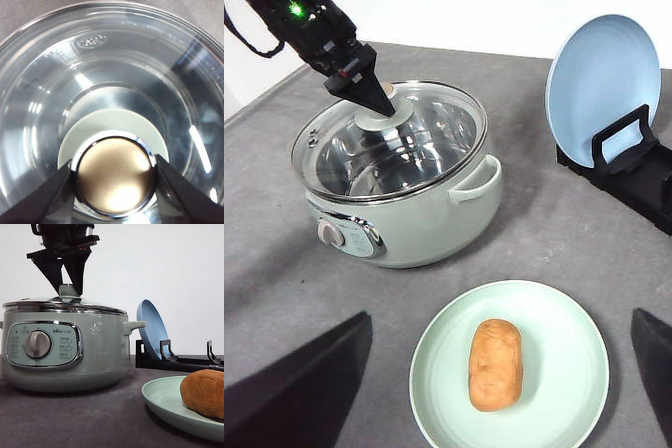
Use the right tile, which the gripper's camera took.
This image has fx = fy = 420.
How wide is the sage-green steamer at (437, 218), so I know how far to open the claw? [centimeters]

About 21.0 centimeters.

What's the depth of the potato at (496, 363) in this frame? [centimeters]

About 39.7 centimeters from the camera.

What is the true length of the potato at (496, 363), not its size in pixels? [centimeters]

close to 8.5 centimeters

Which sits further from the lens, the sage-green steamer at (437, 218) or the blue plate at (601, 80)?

The blue plate lies farther out.

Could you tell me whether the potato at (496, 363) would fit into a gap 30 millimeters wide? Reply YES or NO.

NO

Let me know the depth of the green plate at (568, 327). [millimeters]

The green plate at (568, 327) sits about 458 millimeters away.

